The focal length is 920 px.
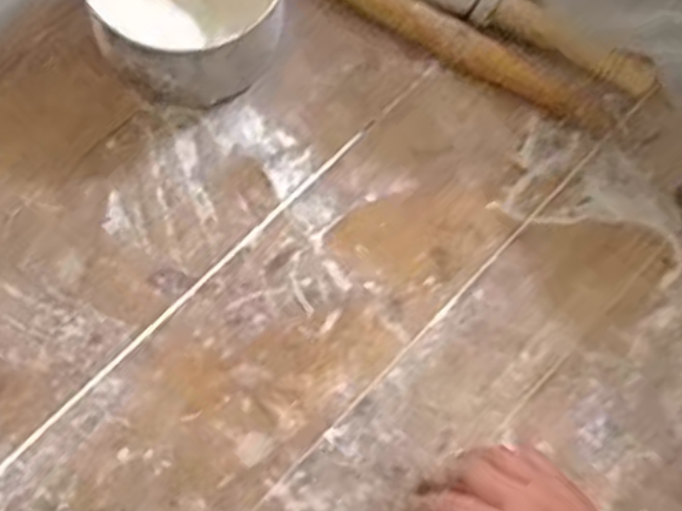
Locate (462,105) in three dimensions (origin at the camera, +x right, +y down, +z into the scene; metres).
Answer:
(0.089, -0.110, 0.678)

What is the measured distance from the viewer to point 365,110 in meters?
0.684

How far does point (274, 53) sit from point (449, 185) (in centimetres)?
16.1

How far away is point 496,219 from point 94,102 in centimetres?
30.8

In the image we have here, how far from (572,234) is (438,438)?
17.6 cm

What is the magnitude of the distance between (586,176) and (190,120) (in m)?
0.292

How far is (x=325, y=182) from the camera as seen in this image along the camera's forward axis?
66.8 centimetres

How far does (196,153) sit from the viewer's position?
0.669 meters

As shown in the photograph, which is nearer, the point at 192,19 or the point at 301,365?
the point at 301,365

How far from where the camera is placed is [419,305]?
634mm

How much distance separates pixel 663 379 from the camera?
63.2 cm

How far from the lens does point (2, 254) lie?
633 mm

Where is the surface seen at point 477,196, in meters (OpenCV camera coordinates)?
(0.097, -0.042, 0.661)

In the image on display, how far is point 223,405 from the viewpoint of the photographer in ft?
1.979

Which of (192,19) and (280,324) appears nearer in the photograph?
(280,324)

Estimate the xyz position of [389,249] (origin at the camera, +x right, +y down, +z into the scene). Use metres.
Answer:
(0.034, -0.004, 0.647)

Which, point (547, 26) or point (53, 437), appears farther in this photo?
point (547, 26)

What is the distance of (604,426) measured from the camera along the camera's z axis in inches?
24.48

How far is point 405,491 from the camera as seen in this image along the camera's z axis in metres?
0.595

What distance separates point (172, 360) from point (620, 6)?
37.4 centimetres

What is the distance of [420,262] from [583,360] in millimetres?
128
